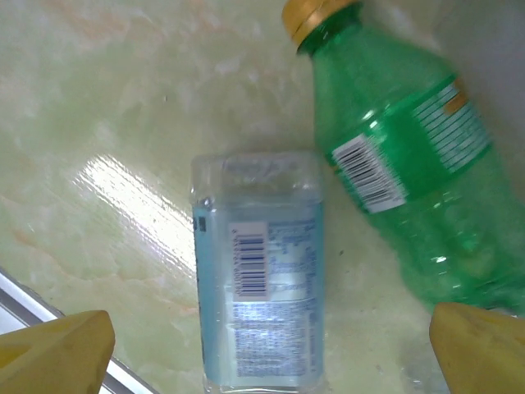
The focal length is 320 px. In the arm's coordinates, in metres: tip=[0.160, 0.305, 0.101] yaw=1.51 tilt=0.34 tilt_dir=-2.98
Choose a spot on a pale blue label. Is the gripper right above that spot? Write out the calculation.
Pale blue label: pixel (261, 275)
Where the gripper would land: (276, 281)
Offset right in the image ≈ -0.006 m
Offset up in the image ≈ 0.003 m
Image right, in the arm's axes = (cos(yaw), sin(yaw)) = (cos(1.51), sin(1.51)) = (0.061, 0.998)
Image up, in the arm's axes = (-sin(yaw), cos(yaw)) = (-0.998, 0.061)
Move = offset right × image right + offset up × image up = -0.006 × (0.061, 0.998) + 0.003 × (-0.998, 0.061) = (-0.003, -0.006) m
Goal = tip + move = (0.160, 0.305) + (-0.003, -0.006) = (0.157, 0.299) m
Distance to move = √((-0.003)² + (-0.006)²) = 0.007 m
Lined up (within 0.02 m)? 0.007 < 0.02, so yes
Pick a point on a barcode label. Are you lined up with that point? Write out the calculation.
Barcode label: pixel (378, 189)
Where the gripper would land: (276, 281)
Offset right in the image ≈ 0.040 m
Offset up in the image ≈ 0.035 m
Image right, in the arm's axes = (cos(yaw), sin(yaw)) = (cos(1.51), sin(1.51)) = (0.061, 0.998)
Image up, in the arm's axes = (-sin(yaw), cos(yaw)) = (-0.998, 0.061)
Move = offset right × image right + offset up × image up = 0.040 × (0.061, 0.998) + 0.035 × (-0.998, 0.061) = (-0.032, 0.042) m
Goal = tip + move = (0.160, 0.305) + (-0.032, 0.042) = (0.128, 0.347) m
Distance to move = √((-0.032)² + 0.042²) = 0.053 m
Lined up (within 0.02 m)? 0.053 ≥ 0.02, so no
